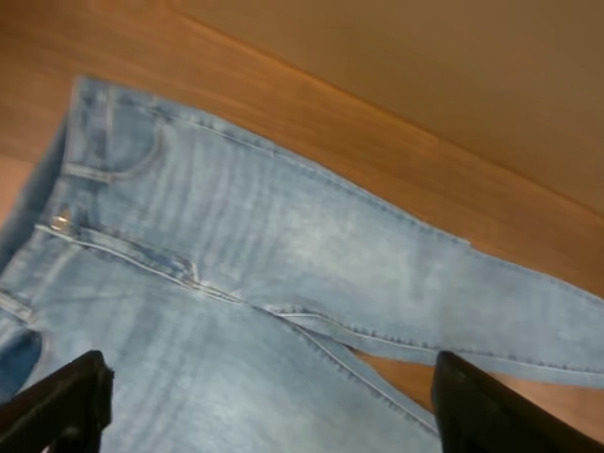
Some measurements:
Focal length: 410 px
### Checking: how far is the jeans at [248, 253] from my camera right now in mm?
508

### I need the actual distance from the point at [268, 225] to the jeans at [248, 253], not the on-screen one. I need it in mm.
45

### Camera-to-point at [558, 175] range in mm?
660

